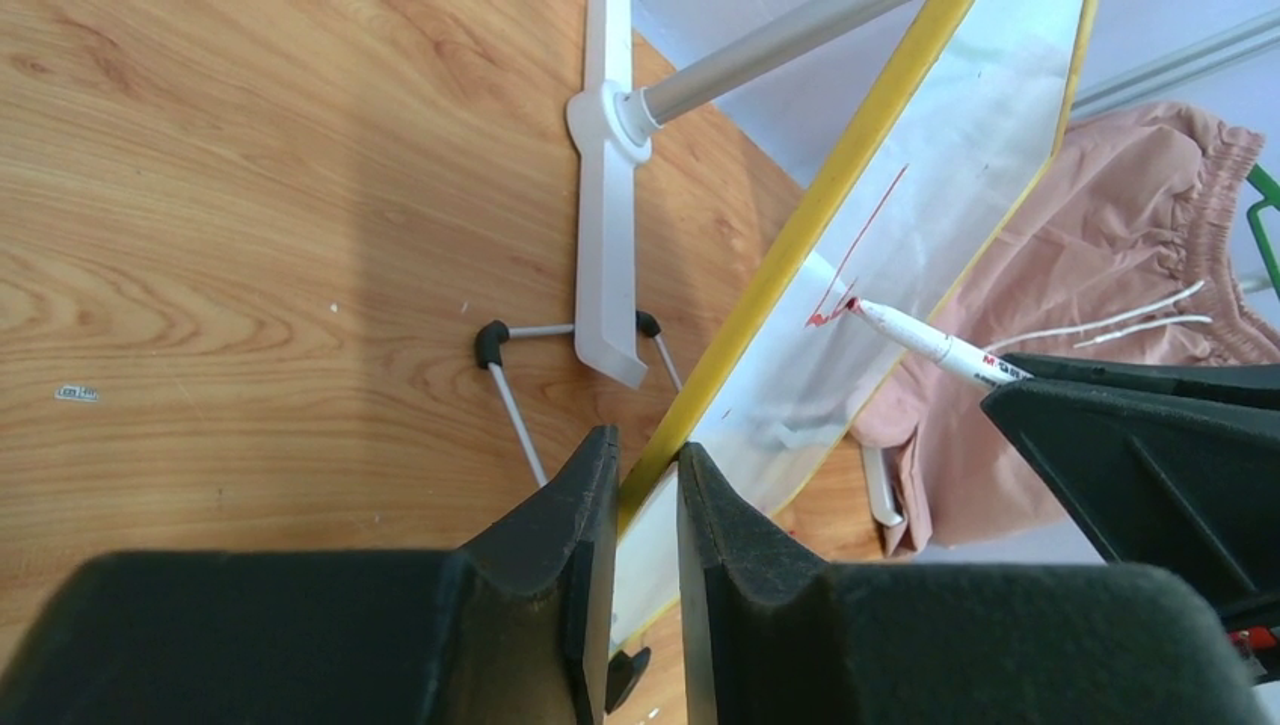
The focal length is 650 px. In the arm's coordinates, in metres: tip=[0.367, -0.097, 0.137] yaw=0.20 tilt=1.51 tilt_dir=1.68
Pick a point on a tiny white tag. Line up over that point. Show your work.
Tiny white tag: at (82, 393)
Spot straight below the gripper: (648, 450)
Gap right in the picture ~ -0.081 m
Gap up in the picture ~ 0.017 m
Picture right, in the arm's axes = (cos(yaw), sin(yaw)) = (cos(0.20), sin(0.20)) = (0.980, 0.199)
Picture up, in the arm's axes = (-sin(yaw), cos(yaw)) = (-0.199, 0.980)
Move = gap right * picture right + gap up * picture up = -0.081 * (0.980, 0.199) + 0.017 * (-0.199, 0.980) = (-0.083, 0.001) m
Target = tip + move = (0.367, -0.097) + (-0.083, 0.001) = (0.284, -0.096) m
Distance to move = sqrt((-0.083)**2 + 0.001**2) = 0.083 m
Lined up already (within 0.02 m)? 0.083 >= 0.02, so no
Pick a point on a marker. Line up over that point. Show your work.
Marker: at (966, 361)
Spot straight below the gripper: (648, 450)
Gap right in the picture ~ 0.066 m
Gap up in the picture ~ 0.038 m
Picture right, in the arm's axes = (cos(yaw), sin(yaw)) = (cos(0.20), sin(0.20)) = (0.980, 0.199)
Picture up, in the arm's axes = (-sin(yaw), cos(yaw)) = (-0.199, 0.980)
Move = gap right * picture right + gap up * picture up = 0.066 * (0.980, 0.199) + 0.038 * (-0.199, 0.980) = (0.057, 0.050) m
Target = tip + move = (0.367, -0.097) + (0.057, 0.050) = (0.424, -0.047) m
Distance to move = sqrt(0.057**2 + 0.050**2) = 0.076 m
Lined up already (within 0.02 m)? 0.076 >= 0.02, so no
